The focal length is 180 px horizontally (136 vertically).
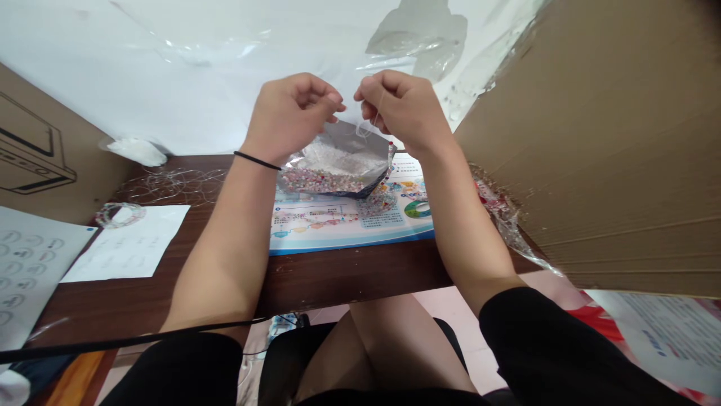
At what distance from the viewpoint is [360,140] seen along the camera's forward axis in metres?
0.352

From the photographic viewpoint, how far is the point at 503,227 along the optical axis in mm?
343

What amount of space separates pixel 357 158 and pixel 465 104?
255 mm

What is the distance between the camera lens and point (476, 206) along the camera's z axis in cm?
19.9

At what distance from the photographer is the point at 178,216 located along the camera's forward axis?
0.285m

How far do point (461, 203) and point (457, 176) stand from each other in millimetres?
41

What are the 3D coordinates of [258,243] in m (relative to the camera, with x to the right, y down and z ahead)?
(-0.108, 0.057, 0.194)

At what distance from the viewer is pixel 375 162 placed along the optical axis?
368 mm

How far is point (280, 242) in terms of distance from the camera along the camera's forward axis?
0.290 m

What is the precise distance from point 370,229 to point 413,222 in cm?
8.3

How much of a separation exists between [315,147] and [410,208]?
259 mm

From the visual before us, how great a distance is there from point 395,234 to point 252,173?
0.246 meters

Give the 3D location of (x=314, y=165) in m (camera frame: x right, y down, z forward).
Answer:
(-0.096, -0.111, 0.394)

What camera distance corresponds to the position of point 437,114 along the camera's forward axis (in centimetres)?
16.3

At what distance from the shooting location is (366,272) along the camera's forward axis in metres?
0.273

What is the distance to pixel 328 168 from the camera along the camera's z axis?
0.394m

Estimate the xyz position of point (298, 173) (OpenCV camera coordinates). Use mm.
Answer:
(-123, -83, 370)
